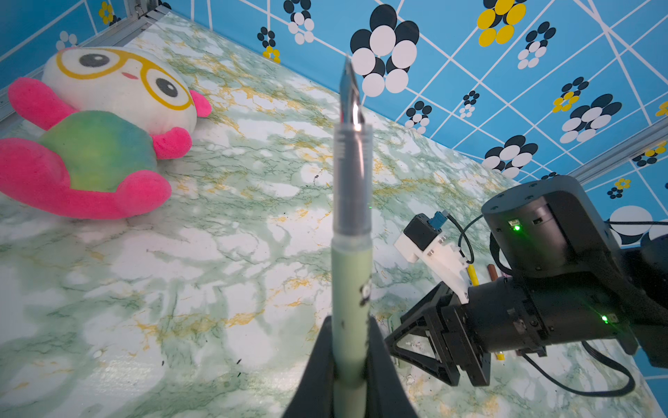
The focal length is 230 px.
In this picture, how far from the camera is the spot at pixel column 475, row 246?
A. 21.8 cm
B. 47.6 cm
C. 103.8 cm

B

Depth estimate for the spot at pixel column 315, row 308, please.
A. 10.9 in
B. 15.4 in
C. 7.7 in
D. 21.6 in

A

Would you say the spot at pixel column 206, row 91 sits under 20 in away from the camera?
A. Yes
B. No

A

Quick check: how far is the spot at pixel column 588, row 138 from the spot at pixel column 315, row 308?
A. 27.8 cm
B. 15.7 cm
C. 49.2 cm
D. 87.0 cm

D

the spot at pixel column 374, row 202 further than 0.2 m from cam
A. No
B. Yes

B

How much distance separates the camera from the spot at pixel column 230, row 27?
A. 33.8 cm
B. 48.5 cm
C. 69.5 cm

B

